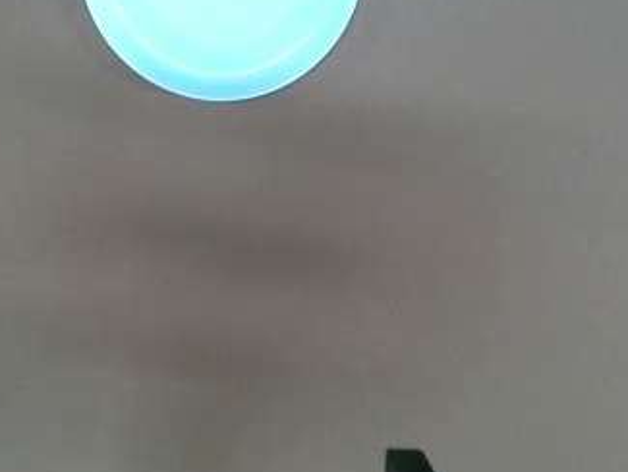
**Question:** From where the camera sits, does pixel 462,347 lie nearer than pixel 248,45?
**Answer:** No

**Question:** What's the depth of pixel 161,70 in this frame? Answer in millimeters.
**Answer:** I'd estimate 499 mm.

**Question:** What's the range from the camera to pixel 321,140? Answer in millimeters.
**Answer:** The depth is 534 mm.

**Question:** Give me the depth of pixel 567,198. Answer in millimeters.
**Answer:** I'd say 564 mm.

**Question:** what depth is pixel 279,89 at
Answer in millimeters.
**Answer:** 519 mm from the camera.

**Question:** how far away is pixel 240,134 from the camera in this shot
Answer in millimeters.
**Answer:** It's about 528 mm away.

